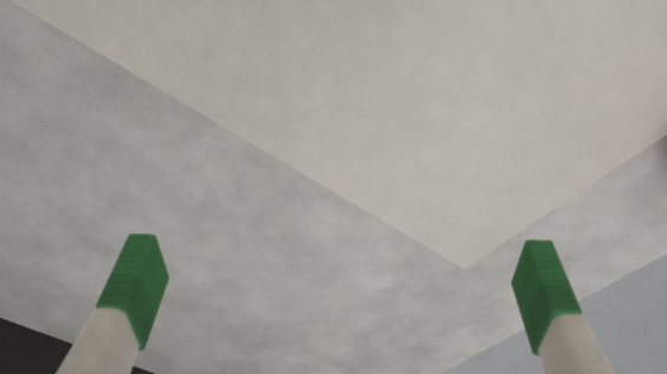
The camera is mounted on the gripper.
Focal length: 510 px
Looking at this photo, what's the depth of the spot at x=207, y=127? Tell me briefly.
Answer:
The spot at x=207, y=127 sits about 37.2 cm away.
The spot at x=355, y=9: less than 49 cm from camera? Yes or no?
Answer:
yes
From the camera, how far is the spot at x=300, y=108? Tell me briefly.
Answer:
Around 35.3 cm.
